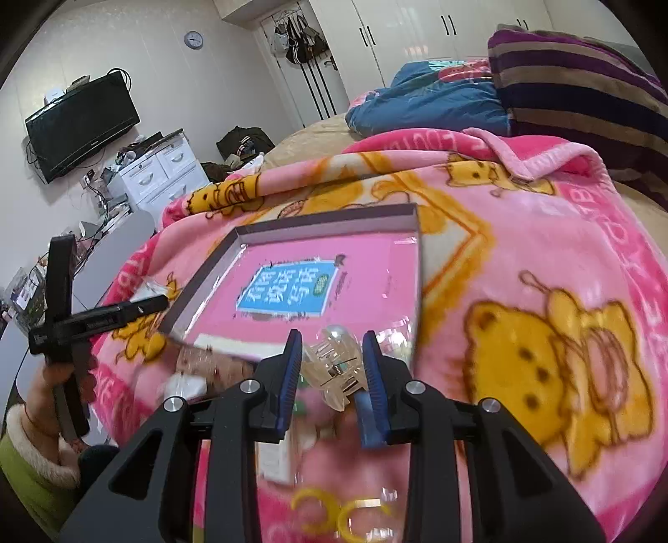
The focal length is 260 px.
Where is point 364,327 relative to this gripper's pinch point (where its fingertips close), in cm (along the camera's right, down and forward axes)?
(2.9, 1.2, 10.8)

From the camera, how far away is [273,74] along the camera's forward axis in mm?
2503

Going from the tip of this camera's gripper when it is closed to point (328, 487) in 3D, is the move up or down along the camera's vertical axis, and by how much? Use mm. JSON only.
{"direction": "down", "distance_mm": 119}

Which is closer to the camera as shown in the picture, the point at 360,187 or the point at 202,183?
the point at 360,187

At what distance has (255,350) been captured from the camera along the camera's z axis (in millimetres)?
254

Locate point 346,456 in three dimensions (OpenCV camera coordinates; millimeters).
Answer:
(10, 135, 157)

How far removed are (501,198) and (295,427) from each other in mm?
383

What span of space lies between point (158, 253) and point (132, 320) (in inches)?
13.80

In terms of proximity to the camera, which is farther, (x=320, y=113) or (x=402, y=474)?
(x=320, y=113)

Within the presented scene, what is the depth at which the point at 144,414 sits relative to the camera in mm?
218

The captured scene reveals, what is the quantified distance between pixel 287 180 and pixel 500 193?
1.300 feet

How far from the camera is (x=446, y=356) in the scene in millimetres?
194

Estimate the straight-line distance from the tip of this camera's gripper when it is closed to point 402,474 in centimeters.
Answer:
11.1

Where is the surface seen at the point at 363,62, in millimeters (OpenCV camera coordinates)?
(295, -2044, 1814)

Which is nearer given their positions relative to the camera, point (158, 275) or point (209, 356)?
point (209, 356)

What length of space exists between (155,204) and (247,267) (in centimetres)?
124.0

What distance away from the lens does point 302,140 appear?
3.515ft

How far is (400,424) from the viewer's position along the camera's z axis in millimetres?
66

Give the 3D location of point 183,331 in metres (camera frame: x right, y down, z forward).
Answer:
(-0.205, 0.076, 0.304)

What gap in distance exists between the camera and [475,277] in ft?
0.783

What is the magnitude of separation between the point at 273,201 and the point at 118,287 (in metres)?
0.406

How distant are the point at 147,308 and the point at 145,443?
0.704 feet

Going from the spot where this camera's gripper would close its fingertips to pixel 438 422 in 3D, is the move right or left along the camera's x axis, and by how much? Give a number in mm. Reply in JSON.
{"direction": "right", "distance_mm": 30}

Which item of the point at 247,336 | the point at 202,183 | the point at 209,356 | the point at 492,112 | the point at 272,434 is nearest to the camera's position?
the point at 272,434

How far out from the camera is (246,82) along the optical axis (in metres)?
2.132

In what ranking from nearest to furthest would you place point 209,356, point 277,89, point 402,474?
point 402,474, point 209,356, point 277,89

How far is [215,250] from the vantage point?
1.244 feet
